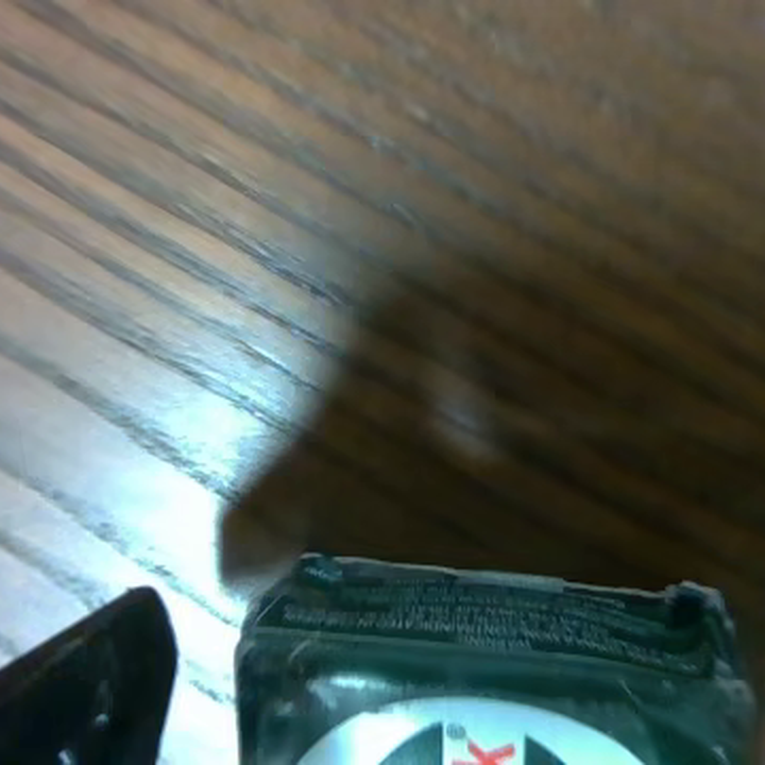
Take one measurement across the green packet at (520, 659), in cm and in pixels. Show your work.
True size ≈ 6.1 cm
Edge pixels: (236, 659), (736, 659)
Apparent size = 736 - 236 = 500 px
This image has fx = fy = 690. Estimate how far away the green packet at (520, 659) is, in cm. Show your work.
Depth = focal length * true size / apparent size = 690 * 6.1 / 500 = 8.4 cm
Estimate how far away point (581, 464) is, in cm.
9.8
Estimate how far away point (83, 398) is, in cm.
10.2
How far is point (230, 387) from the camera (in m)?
0.100
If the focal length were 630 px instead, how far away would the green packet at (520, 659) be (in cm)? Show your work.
Depth = focal length * true size / apparent size = 630 * 6.1 / 500 = 7.7 cm
